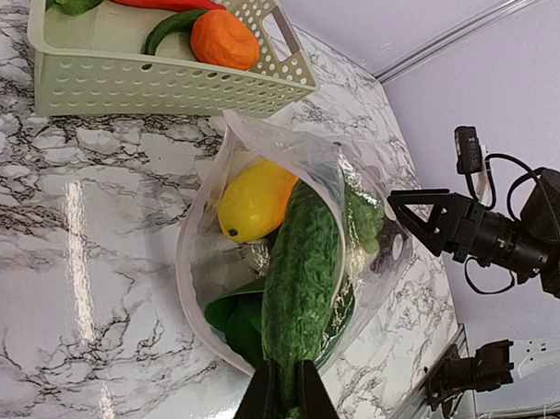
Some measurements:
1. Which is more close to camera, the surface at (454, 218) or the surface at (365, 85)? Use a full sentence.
In the comparison between the surface at (454, 218) and the surface at (365, 85), the closer to the camera is the surface at (454, 218).
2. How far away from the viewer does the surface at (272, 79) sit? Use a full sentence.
The surface at (272, 79) sits 10.8 inches from the camera.
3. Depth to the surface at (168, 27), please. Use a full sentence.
The surface at (168, 27) appears at a camera distance of 11.1 inches.
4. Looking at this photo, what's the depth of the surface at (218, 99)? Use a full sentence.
From the lens, the surface at (218, 99) is about 11.2 inches away.
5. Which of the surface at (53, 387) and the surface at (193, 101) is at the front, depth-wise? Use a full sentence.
In the comparison between the surface at (53, 387) and the surface at (193, 101), the closer to the camera is the surface at (53, 387).
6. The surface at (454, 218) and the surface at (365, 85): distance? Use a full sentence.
In the real scene, the surface at (454, 218) and the surface at (365, 85) are separated by 21.1 inches, point to point.
